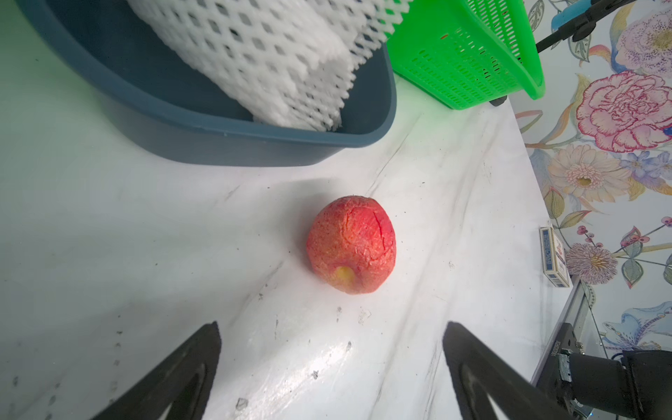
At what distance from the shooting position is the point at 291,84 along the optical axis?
0.290 ft

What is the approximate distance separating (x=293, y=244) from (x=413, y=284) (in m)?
0.126

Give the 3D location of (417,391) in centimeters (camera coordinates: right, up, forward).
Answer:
(6.9, -14.4, 19.3)

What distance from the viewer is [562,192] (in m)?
0.567

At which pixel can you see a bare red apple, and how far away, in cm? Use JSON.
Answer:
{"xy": [350, 245], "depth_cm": 11.8}

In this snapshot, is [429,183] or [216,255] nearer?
[216,255]

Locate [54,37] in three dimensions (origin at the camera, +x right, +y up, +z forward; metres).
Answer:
(-0.075, 0.042, 0.063)

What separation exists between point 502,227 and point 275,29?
0.414m

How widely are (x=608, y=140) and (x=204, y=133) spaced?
0.765 meters

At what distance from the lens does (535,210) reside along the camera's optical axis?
48.5cm

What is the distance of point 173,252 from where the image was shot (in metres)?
0.120

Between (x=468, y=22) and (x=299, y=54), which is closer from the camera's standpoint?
(x=299, y=54)

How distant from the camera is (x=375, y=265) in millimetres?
122

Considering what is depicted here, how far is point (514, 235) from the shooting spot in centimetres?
38.7

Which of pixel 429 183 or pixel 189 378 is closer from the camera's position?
pixel 189 378

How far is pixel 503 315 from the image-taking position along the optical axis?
12.04 inches

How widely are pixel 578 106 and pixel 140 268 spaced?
0.801 m

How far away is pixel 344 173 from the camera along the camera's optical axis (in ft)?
0.652
